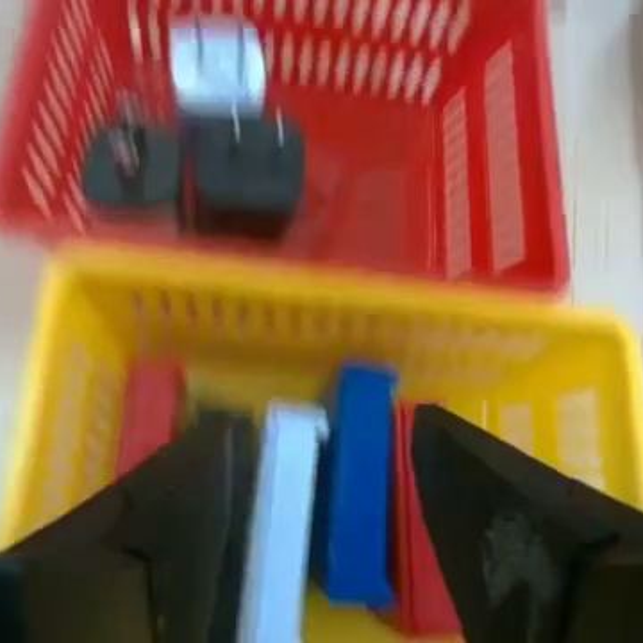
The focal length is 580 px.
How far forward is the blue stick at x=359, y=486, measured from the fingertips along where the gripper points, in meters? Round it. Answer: 0.03 meters more.
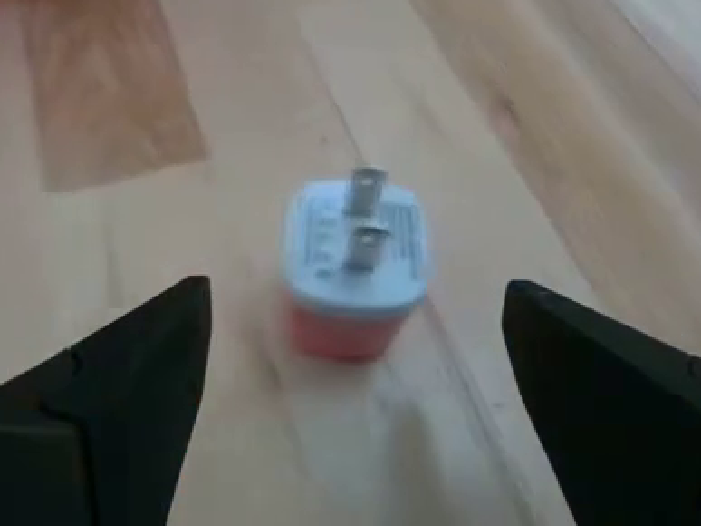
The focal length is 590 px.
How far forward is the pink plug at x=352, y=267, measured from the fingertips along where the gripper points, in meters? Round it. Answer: 0.01 meters more.
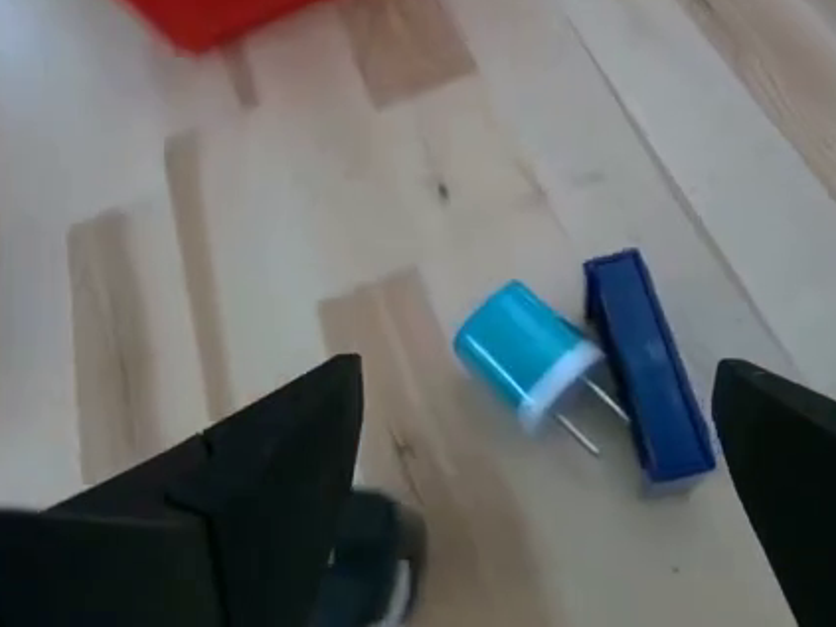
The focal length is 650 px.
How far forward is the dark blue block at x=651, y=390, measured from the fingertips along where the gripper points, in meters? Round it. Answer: 0.05 meters more.
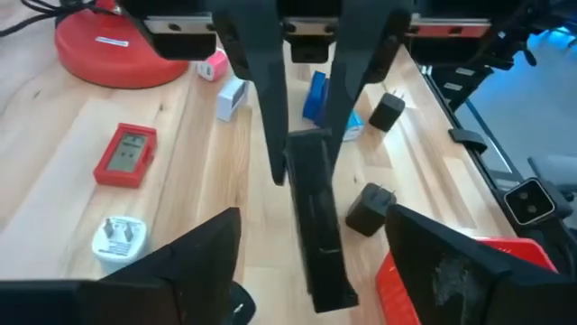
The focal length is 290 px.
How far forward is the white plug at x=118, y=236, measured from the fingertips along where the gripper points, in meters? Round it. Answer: 0.07 meters more.
